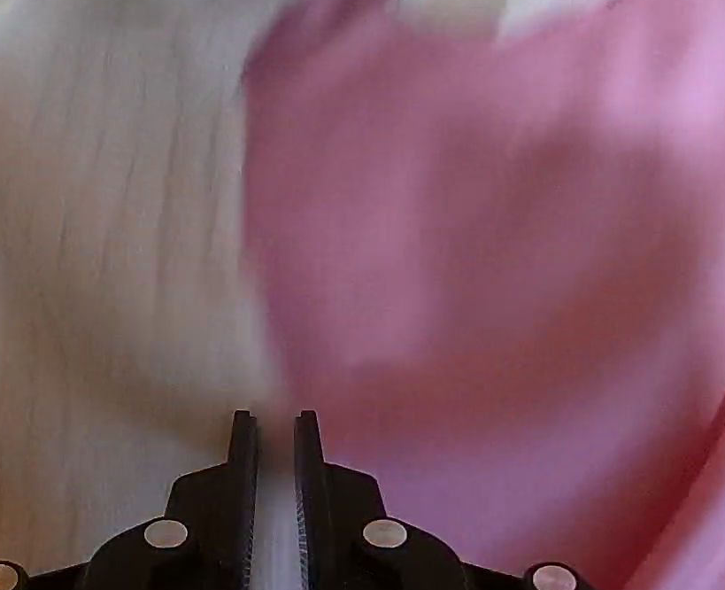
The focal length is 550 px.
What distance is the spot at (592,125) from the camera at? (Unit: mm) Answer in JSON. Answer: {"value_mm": 193}
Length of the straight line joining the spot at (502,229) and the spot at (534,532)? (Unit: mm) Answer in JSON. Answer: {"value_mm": 96}
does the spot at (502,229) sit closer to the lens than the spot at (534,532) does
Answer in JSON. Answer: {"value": false}
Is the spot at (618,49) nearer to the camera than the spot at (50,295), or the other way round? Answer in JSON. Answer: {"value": "spot at (50,295)"}
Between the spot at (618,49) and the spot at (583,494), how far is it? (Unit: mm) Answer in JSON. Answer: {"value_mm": 186}
